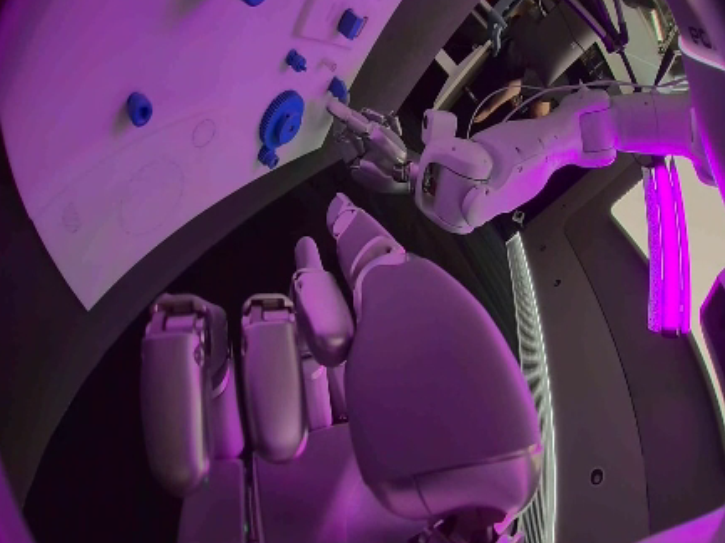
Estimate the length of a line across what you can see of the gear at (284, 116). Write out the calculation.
True span ≈ 7.6 cm
Edges: (258, 156), (299, 95)
Span in the image = √((299 − 258)² + (156 − 95)²) = 73 px
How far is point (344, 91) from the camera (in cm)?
25.8
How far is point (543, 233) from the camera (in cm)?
220.9
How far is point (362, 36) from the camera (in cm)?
21.4
